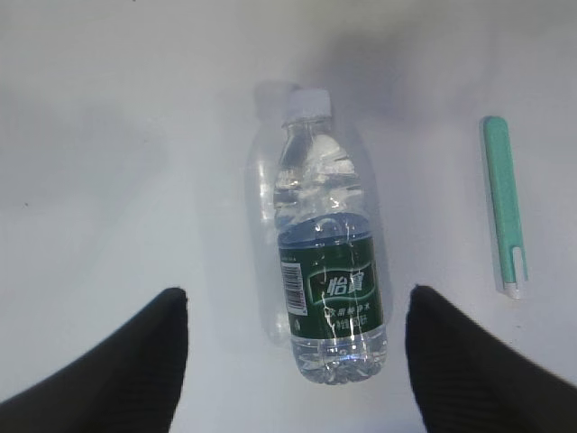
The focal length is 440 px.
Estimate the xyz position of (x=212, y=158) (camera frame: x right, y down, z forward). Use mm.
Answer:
(-53, -30, 308)

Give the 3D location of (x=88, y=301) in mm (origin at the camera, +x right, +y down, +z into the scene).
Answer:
(-136, 68, 304)

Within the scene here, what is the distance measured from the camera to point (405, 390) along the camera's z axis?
0.318 m

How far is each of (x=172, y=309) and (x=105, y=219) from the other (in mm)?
223

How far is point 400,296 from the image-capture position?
317mm

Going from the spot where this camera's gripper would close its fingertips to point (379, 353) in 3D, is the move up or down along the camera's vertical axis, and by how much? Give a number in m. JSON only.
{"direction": "down", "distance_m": 0.058}

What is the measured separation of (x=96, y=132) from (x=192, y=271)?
4.53 inches

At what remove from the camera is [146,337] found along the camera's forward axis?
0.297 feet

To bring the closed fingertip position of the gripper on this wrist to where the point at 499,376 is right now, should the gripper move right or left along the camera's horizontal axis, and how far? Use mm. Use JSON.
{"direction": "right", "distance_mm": 34}

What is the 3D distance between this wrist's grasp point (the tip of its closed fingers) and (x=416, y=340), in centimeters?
3.1

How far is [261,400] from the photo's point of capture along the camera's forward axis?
31.1 centimetres

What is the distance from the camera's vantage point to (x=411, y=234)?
0.317m

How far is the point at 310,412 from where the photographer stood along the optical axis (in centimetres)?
31.3

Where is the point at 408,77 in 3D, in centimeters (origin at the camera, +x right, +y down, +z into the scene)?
(8.5, -8.8, 31.6)

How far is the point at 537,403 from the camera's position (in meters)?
0.068

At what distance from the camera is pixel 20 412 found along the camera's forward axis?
0.215 feet

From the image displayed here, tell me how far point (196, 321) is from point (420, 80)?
231 mm

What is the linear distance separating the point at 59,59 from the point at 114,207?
0.347 ft

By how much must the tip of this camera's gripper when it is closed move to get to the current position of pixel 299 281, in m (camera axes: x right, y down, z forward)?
(0.004, 0.016, 0.141)

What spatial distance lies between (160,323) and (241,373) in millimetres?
232

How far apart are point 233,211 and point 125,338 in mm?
220

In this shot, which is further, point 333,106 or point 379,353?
point 333,106

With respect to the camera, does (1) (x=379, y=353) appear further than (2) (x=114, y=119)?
No

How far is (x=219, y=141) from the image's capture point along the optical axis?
12.12 inches

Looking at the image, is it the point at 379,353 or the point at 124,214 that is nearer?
the point at 379,353
